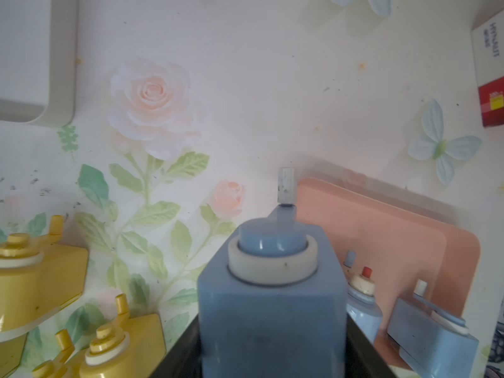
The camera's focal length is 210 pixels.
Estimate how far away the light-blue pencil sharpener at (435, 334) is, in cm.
25.1
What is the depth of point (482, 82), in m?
0.305
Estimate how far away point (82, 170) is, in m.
0.255
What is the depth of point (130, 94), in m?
0.257
